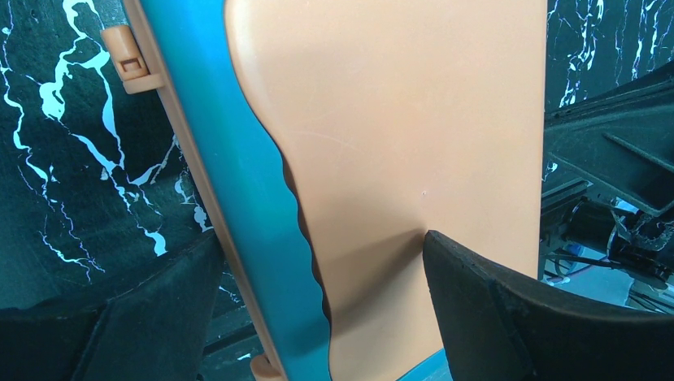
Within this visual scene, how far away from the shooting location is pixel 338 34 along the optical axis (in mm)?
104

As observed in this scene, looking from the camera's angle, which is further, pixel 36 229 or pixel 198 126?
pixel 36 229

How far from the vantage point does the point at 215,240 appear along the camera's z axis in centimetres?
13.1

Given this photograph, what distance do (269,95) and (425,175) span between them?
0.068 meters

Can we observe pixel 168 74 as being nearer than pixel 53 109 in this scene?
Yes

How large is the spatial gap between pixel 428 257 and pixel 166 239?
193 mm

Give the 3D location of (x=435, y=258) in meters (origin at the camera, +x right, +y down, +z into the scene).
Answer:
(0.036, 0.025, 0.130)

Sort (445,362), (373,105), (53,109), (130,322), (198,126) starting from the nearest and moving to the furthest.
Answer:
1. (130,322)
2. (198,126)
3. (373,105)
4. (445,362)
5. (53,109)

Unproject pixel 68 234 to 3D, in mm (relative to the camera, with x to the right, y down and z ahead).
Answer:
(-172, 28, 218)

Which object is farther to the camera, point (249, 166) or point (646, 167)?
point (646, 167)

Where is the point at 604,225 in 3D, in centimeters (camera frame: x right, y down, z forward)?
(33.7, 4.4, 44.5)

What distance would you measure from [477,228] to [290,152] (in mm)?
99

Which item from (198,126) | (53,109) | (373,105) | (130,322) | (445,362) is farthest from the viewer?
(53,109)

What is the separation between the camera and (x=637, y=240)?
0.408 meters

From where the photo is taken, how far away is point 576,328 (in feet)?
0.188

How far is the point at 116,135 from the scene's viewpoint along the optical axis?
216mm

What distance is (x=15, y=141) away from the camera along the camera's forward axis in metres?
0.193

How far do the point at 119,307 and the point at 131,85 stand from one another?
0.060 meters

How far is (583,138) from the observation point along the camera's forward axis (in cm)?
18.5

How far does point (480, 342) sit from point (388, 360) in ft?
0.246

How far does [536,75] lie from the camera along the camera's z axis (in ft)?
0.503

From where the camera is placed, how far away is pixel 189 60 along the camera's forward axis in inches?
3.53
